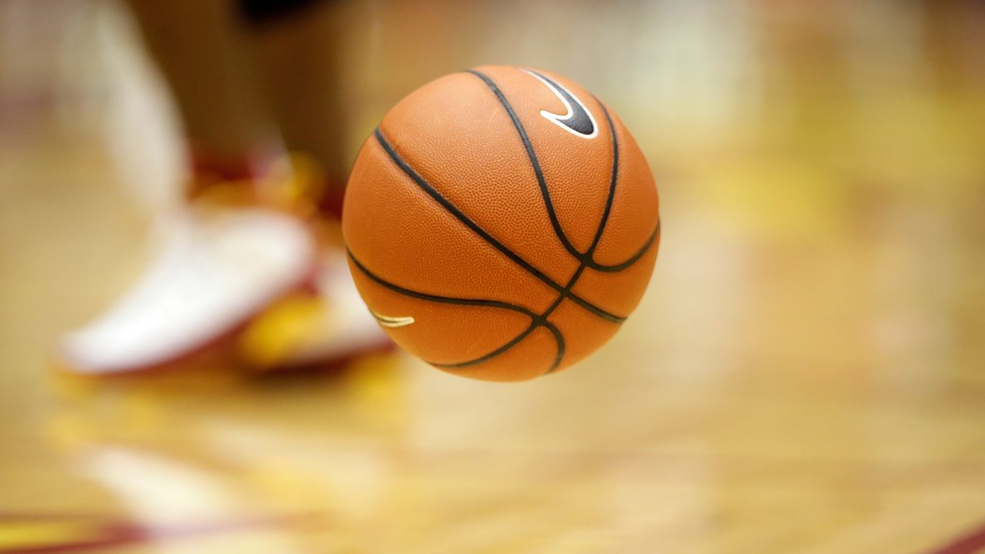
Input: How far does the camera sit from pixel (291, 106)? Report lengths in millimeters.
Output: 1705 mm
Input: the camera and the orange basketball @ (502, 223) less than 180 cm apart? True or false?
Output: True
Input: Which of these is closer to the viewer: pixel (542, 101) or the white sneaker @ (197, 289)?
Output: Pixel (542, 101)
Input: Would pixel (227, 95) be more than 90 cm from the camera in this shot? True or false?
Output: True
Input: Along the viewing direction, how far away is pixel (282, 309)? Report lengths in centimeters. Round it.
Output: 155 cm
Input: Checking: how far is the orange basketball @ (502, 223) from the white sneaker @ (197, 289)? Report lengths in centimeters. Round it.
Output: 63 cm
